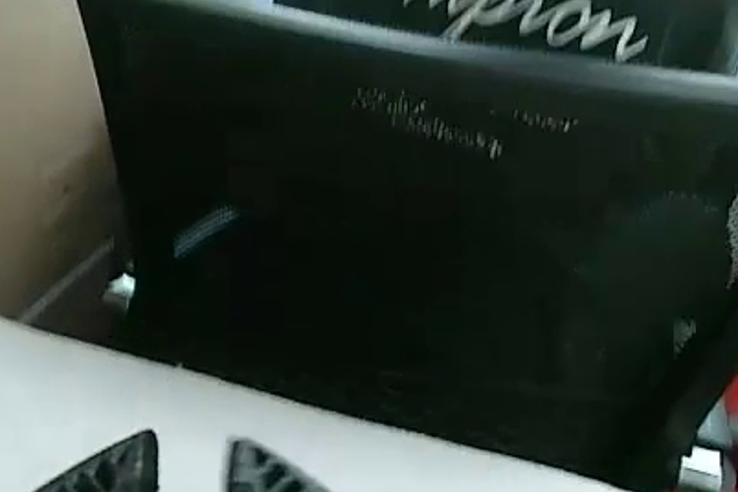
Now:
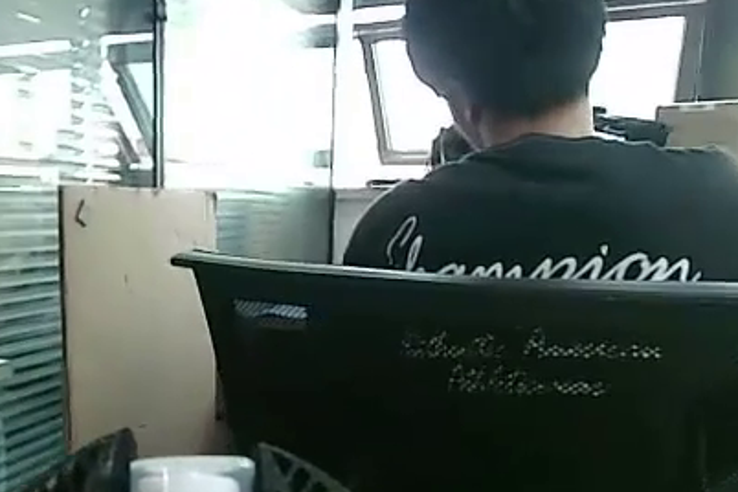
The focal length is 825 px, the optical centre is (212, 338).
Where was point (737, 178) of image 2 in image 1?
out of view
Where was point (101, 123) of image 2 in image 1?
out of view
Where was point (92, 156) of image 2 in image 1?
out of view
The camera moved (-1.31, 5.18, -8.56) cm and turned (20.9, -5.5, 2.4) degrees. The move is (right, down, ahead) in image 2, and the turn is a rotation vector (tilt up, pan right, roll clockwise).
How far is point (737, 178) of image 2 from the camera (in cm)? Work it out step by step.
Match in image 1: out of view, so can't triangulate
Depth ≈ 72.3 cm
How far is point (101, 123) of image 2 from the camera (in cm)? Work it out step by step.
Match in image 1: out of view, so can't triangulate
Depth ≈ 135.5 cm
